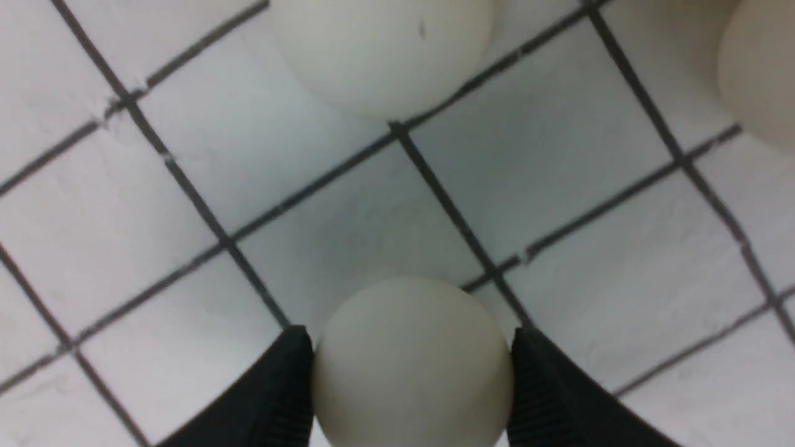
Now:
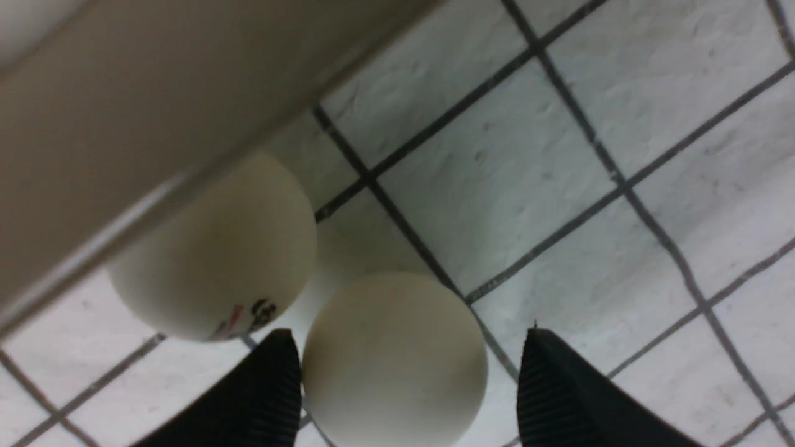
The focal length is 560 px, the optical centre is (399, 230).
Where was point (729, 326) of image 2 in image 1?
out of view
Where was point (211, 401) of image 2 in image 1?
on the gripper
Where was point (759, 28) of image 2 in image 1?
out of view
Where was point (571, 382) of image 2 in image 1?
on the gripper
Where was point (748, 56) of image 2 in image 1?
out of view
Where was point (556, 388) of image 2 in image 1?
on the gripper
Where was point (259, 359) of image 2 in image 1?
on the gripper
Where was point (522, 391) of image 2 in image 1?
on the gripper
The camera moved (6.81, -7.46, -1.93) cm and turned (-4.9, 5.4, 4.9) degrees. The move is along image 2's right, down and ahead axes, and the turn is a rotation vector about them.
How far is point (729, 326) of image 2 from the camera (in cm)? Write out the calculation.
In image 1: out of view, so can't triangulate
Estimated depth ≈ 13.9 cm
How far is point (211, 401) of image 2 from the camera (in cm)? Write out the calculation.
In image 1: it moves with the camera, so can't triangulate
Estimated depth ≈ 8.5 cm
